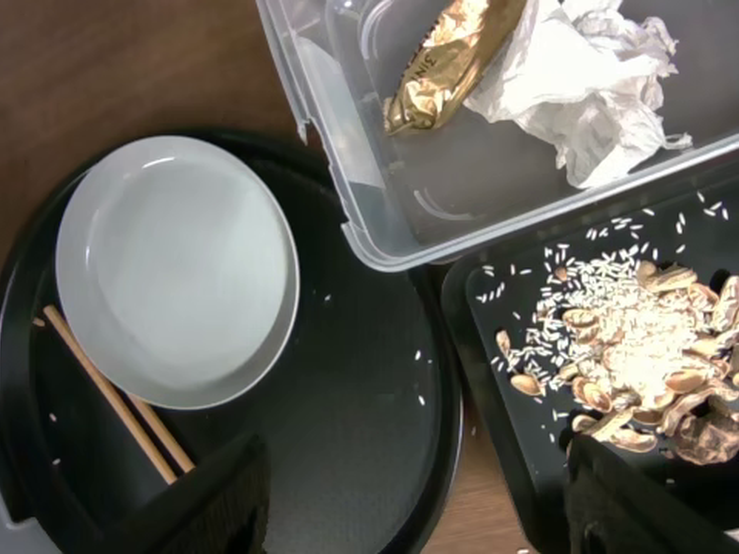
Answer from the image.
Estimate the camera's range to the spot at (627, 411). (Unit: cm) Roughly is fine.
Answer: 28
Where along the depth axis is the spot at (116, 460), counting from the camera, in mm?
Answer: 405
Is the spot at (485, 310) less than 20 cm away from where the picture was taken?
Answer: No.
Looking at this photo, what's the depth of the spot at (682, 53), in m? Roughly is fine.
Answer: 0.27
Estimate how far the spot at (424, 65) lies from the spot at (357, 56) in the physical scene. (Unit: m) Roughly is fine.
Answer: 0.06
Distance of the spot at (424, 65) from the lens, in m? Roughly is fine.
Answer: 0.29
